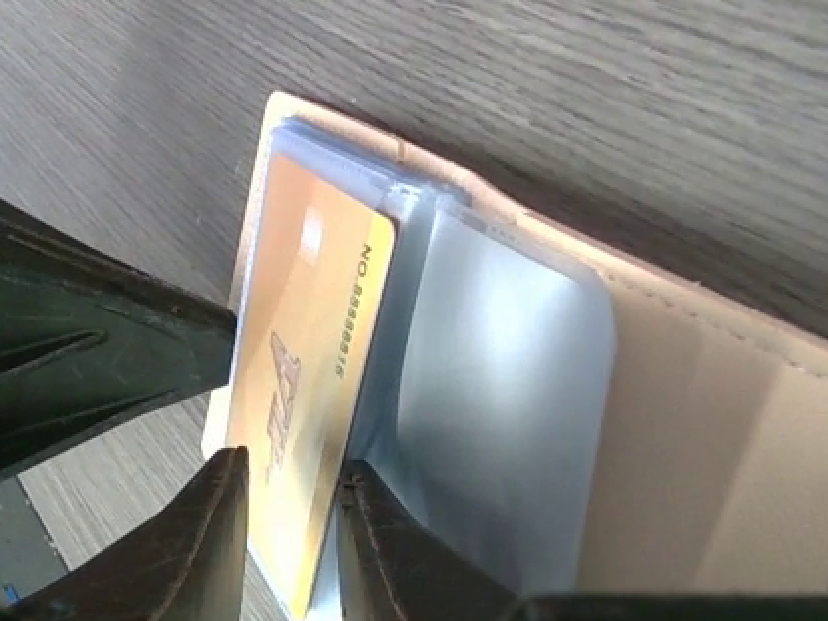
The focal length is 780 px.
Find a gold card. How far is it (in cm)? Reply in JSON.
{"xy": [325, 247], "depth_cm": 14.6}
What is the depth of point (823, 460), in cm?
9.8
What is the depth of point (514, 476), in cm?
12.0
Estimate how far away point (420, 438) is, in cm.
13.4
